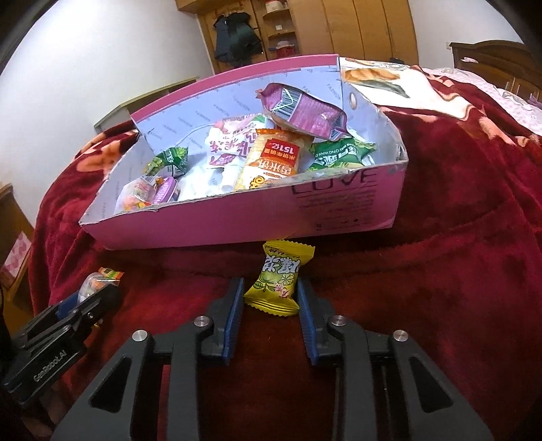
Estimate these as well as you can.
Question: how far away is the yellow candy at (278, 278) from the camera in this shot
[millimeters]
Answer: 109

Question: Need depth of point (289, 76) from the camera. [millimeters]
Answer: 179

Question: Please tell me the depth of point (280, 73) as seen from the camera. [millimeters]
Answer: 176

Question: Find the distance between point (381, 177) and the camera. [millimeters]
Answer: 91

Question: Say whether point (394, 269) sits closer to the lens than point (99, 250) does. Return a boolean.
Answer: true

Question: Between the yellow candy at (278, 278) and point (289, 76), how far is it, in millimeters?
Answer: 200

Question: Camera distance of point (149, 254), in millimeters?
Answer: 161

